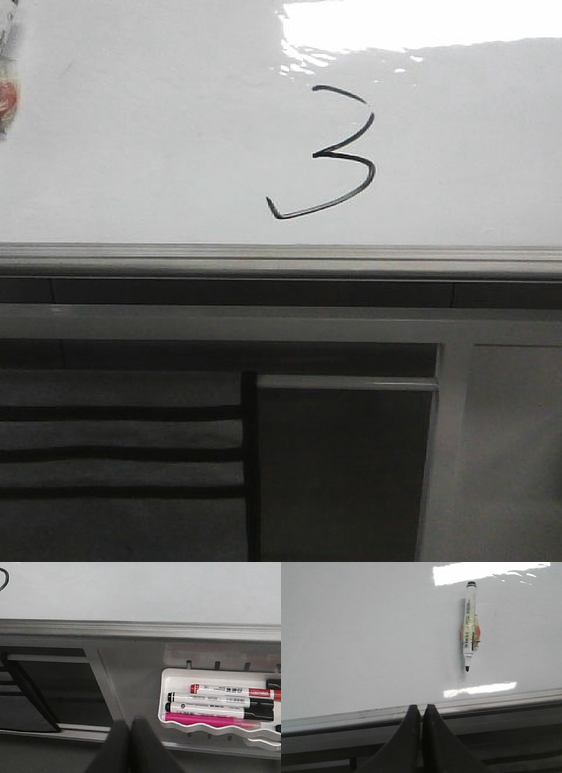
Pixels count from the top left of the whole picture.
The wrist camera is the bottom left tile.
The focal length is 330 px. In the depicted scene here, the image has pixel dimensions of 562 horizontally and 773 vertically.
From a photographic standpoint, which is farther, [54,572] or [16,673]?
[16,673]

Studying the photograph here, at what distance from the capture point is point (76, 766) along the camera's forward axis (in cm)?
116.6

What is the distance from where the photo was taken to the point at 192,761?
1.13 m

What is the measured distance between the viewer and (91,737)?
2.476ft

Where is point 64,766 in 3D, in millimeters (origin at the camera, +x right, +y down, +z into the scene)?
(-268, 346, 1173)

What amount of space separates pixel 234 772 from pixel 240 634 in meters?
0.86

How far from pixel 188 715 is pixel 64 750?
847 millimetres

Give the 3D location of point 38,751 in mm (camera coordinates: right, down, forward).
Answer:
(-374, 305, 1214)

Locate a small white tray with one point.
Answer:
(229, 730)

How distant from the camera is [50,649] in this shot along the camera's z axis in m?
0.48

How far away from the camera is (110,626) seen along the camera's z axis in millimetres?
373

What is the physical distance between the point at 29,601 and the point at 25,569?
0.04 m

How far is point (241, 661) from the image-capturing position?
17.89 inches

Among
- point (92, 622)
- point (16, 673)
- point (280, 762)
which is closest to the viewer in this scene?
point (92, 622)

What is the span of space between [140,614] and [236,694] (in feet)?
0.65

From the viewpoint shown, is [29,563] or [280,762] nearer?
[29,563]

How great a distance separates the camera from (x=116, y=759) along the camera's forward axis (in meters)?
0.09

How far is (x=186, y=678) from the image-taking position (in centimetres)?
49.2
